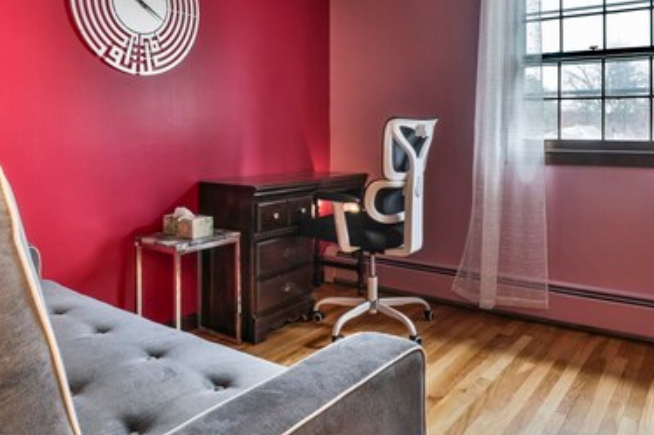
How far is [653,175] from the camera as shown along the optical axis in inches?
112

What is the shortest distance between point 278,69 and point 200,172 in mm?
948

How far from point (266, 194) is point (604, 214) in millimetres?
1902

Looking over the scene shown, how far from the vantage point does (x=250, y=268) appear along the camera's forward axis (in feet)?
9.61

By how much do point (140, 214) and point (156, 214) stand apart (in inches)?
3.9

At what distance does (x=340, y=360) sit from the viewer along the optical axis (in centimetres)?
97

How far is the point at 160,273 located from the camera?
9.87 feet

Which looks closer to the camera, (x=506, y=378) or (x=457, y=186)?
(x=506, y=378)

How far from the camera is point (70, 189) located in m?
2.57

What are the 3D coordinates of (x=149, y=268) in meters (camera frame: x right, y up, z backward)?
(-0.94, -0.26, -2.95)

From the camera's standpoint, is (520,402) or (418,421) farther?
(520,402)

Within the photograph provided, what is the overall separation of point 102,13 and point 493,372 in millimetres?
2540

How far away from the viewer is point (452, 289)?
358 centimetres

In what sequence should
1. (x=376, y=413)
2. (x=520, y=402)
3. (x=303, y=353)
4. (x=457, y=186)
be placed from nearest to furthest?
1. (x=376, y=413)
2. (x=520, y=402)
3. (x=303, y=353)
4. (x=457, y=186)

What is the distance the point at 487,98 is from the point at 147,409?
258 cm

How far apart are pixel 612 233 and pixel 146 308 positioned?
2598mm

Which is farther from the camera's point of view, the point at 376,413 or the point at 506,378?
the point at 506,378

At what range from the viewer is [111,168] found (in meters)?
2.71

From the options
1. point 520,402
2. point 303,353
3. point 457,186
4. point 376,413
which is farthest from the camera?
point 457,186

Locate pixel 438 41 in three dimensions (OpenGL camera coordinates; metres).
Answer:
(0.74, 1.18, -3.46)

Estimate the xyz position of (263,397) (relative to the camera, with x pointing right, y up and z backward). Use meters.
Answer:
(-0.09, -0.27, -0.84)

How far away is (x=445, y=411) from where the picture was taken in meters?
2.25

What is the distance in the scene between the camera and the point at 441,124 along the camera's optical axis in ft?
11.6
